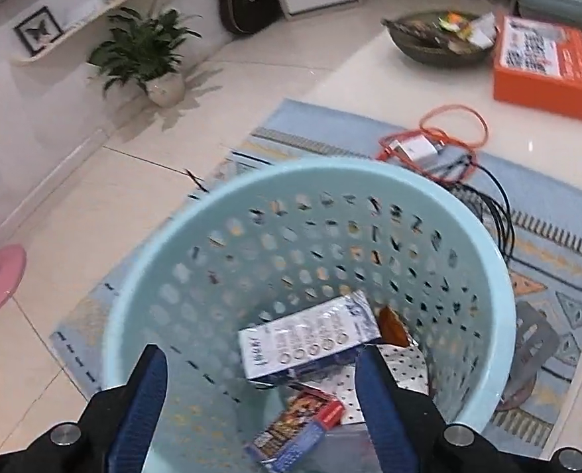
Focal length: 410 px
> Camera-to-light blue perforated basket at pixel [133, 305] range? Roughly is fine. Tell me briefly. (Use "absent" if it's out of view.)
Depth: 28 centimeters.
